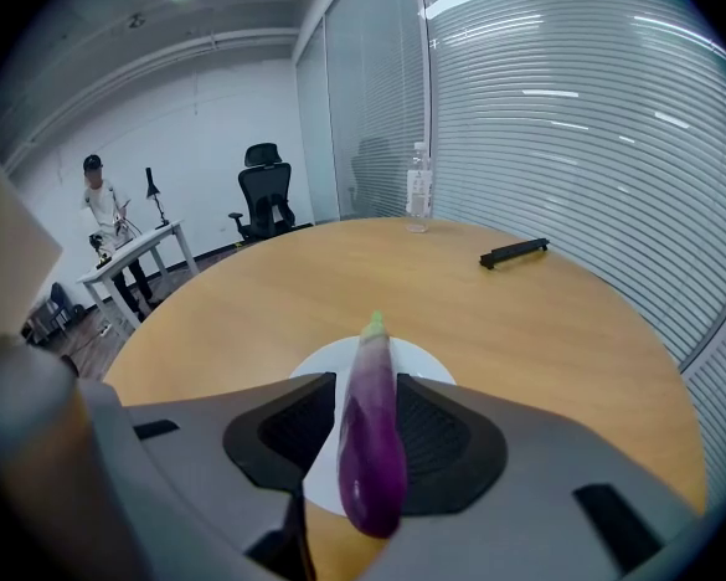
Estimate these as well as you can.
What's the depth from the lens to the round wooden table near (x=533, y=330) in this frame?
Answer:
7.5 inches
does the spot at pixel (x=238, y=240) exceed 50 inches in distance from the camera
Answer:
Yes
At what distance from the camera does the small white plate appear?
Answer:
6.6 inches
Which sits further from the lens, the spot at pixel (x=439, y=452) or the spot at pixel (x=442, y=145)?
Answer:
The spot at pixel (x=442, y=145)
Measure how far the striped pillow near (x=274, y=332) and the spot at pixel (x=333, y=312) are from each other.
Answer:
No striped pillow in view
